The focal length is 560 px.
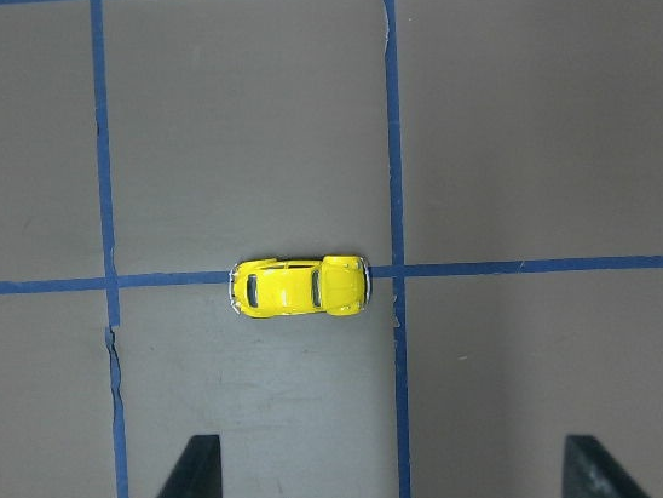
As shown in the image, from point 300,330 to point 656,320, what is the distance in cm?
29.4

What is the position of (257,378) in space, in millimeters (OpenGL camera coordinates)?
(-63, -110, -477)

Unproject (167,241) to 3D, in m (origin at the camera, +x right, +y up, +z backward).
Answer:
(-0.138, 0.006, -0.475)

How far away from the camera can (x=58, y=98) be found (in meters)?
0.473

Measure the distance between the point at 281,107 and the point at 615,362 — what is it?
0.347m

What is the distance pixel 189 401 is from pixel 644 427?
38.2cm

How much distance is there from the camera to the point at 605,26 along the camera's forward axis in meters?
0.442

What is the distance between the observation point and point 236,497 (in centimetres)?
48.4

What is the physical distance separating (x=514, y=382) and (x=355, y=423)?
0.453 ft

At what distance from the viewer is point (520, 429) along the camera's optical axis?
0.465m

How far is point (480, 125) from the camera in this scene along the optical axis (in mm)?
453

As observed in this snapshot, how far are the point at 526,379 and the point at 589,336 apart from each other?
63mm

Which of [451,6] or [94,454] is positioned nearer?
[451,6]

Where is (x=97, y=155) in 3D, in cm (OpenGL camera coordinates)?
(-19.6, 7.8, -47.3)

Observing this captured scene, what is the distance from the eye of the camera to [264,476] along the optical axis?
1.579 feet

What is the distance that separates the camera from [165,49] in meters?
0.465

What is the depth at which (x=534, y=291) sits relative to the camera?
0.458m

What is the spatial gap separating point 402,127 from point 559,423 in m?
0.278

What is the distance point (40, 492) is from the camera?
493 millimetres

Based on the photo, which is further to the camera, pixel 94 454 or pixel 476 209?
pixel 94 454
